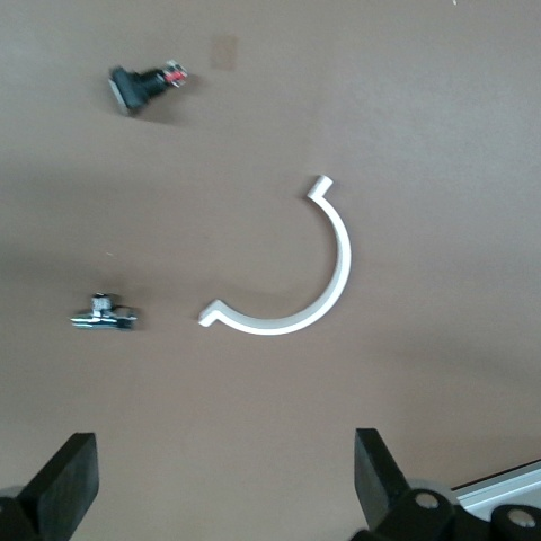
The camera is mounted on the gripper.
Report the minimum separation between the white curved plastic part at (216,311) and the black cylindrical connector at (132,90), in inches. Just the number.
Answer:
6
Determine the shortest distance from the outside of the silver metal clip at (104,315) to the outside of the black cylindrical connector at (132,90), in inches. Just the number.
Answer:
7
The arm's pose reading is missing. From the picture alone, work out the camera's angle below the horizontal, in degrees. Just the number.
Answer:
74
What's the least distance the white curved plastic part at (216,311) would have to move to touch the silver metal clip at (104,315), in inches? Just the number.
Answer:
3
